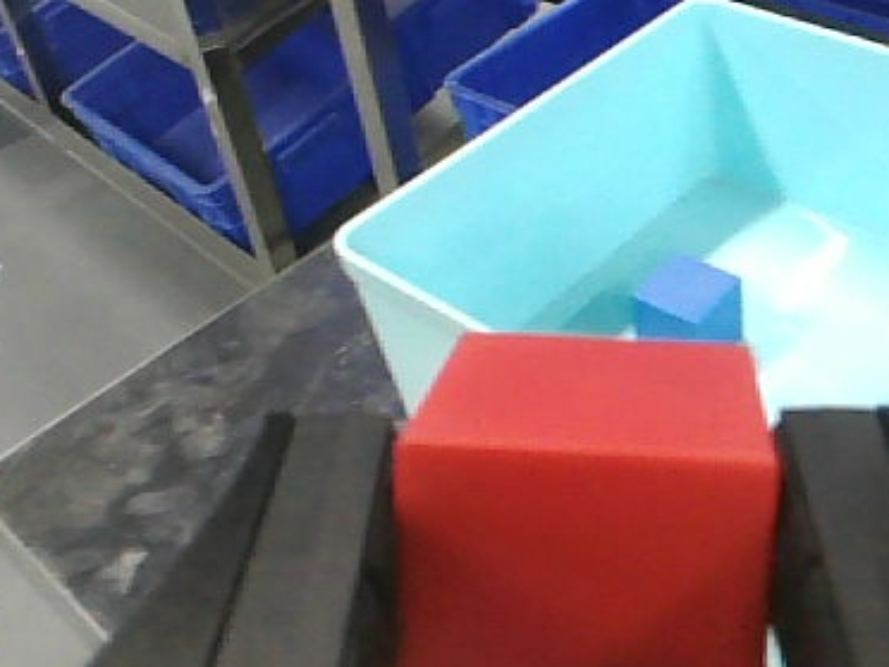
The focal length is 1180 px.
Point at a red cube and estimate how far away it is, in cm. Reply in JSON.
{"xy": [581, 531], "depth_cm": 10.5}
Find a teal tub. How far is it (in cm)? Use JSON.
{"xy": [536, 221], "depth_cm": 50.9}
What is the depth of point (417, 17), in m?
1.662
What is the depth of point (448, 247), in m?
0.478
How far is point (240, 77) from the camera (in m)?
1.360
